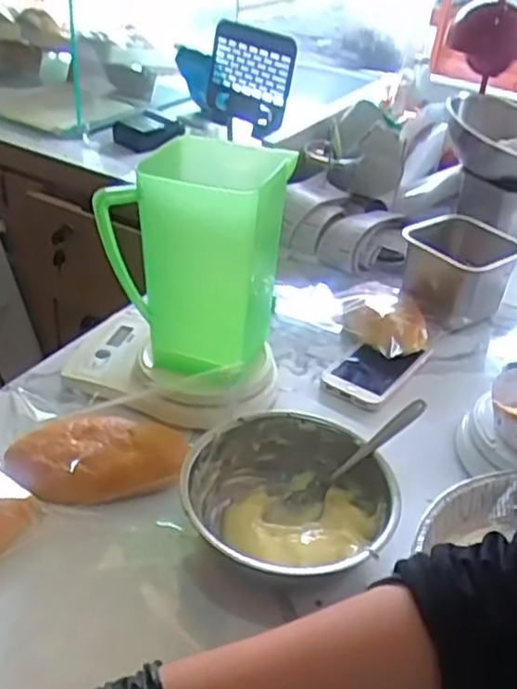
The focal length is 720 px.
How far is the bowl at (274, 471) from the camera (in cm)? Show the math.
Opposite edges: (180, 496), (401, 496)
Actual size ≈ 16.7 cm
Size in the image = 401 − 180 = 221 px
Distance from the camera = focal length × actual size / size in the image = 720 × 16.7 / 221 = 54.4 cm
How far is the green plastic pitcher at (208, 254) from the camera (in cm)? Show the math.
Opposite edges: (191, 134), (191, 374)
Actual size ≈ 21.4 cm
Size in the image = 374 − 134 = 240 px
Distance from the camera = focal length × actual size / size in the image = 720 × 21.4 / 240 = 64.2 cm
